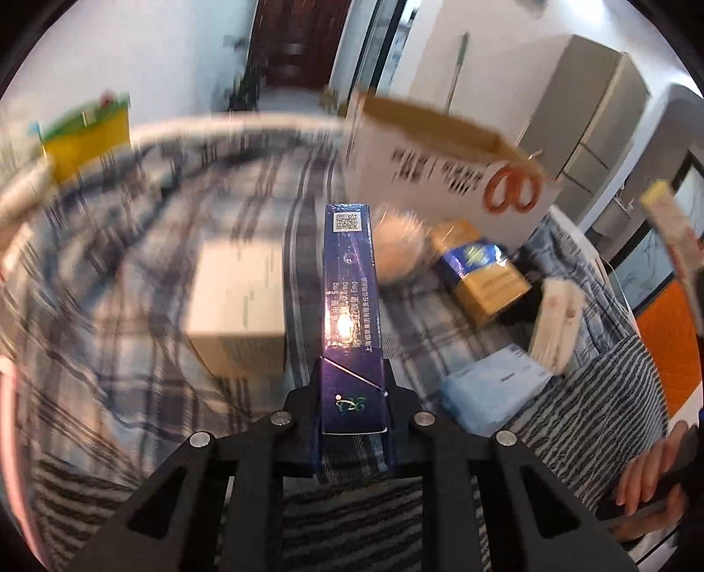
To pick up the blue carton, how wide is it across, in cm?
2.1 centimeters
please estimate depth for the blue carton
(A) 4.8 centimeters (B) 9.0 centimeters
(B) 9.0 centimeters
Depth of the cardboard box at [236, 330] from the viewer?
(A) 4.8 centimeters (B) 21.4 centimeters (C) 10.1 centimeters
(C) 10.1 centimeters
